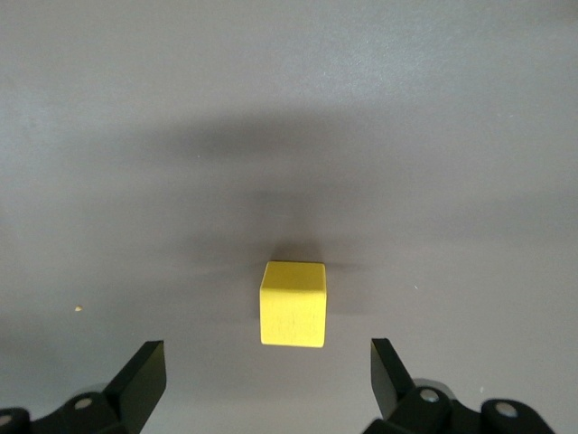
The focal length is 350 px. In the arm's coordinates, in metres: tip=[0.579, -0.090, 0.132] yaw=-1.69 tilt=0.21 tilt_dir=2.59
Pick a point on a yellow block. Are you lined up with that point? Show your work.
Yellow block: at (293, 293)
Where the gripper would land: (291, 240)
Gap right in the image ≈ 0.005 m
Gap up in the image ≈ -0.023 m
Image right, in the arm's axes = (cos(yaw), sin(yaw)) = (cos(-1.69), sin(-1.69)) = (-0.119, -0.993)
Image up, in the arm's axes = (-sin(yaw), cos(yaw)) = (0.993, -0.119)
Move = gap right · image right + gap up · image up = 0.005 · (-0.119, -0.993) + (-0.023) · (0.993, -0.119) = (-0.023, -0.002) m
Goal = tip + move = (0.579, -0.090) + (-0.023, -0.002) = (0.556, -0.092) m
Distance to move = √((-0.023)² + (-0.002)²) = 0.023 m
Lined up (within 0.02 m)? 0.023 ≥ 0.02, so no
